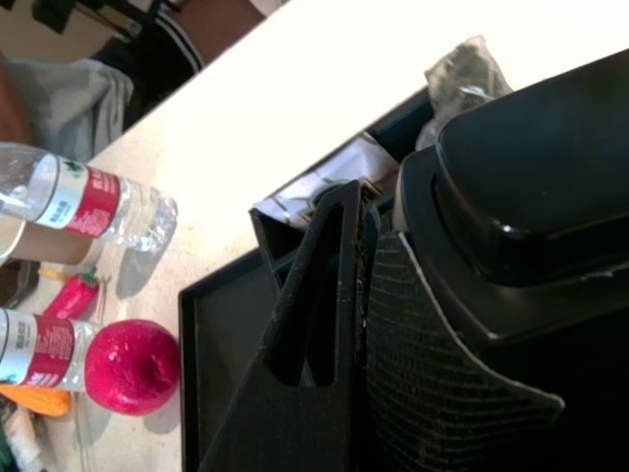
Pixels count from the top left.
Not the length, the width: how wide is the red apple? Measure in cm. Format: JSON Answer: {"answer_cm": 7.4}
Depth to the red apple, please. Measure in cm. Format: JSON Answer: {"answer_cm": 46.8}
